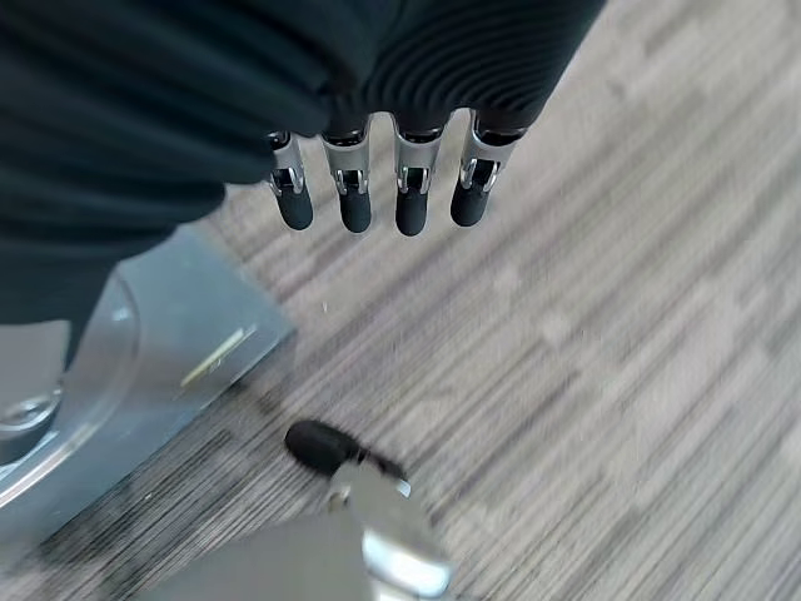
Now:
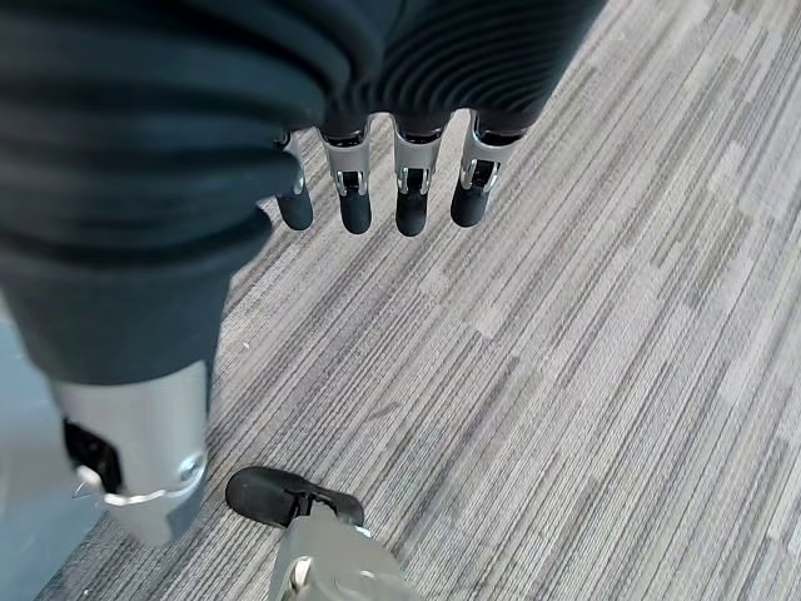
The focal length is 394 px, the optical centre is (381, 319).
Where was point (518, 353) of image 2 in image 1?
[581, 367]
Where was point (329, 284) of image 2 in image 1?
[409, 267]
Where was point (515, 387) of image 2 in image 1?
[571, 400]
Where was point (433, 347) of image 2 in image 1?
[497, 345]
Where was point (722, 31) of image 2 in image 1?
out of view
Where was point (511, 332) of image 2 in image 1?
[577, 345]
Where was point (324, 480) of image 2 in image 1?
[373, 446]
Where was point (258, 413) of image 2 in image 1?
[325, 371]
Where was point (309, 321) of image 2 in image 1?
[384, 298]
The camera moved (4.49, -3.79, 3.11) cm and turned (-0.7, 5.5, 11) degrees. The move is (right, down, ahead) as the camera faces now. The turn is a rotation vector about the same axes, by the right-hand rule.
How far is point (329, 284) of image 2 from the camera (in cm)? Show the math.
Match in image 1: (409, 267)
Lens distortion: small
With the camera's turn undone = (409, 267) rotated by (0.7, -5.5, -11) degrees = (360, 261)
Disparity in x = 360 − 329 = 31 px
Pixels from centre = 360 − 381 = -21 px
Depth = (focal length × move right − pixels from centre × move ahead) / disparity = (394 × 4.49 − (-21) × 3.11) / 31 = (1769.06 − (-65.31)) / 31 = 1834.37 / 31 = 59.2 cm
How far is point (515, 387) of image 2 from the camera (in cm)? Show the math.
Match in image 1: (571, 400)
Lens distortion: small
With the camera's turn undone = (571, 400) rotated by (0.7, -5.5, -11) degrees = (537, 359)
Disparity in y = 359 − 387 = -28 px
Pixels from centre = 359 − 319 = 40 px
Depth = (focal length × move down − pixels from centre × move ahead) / disparity = (394 × (-3.79) − 40 × 3.11) / (-28) = (-1493.26 − 124.4) / (-28) = -1617.66 / (-28) = 57.8 cm
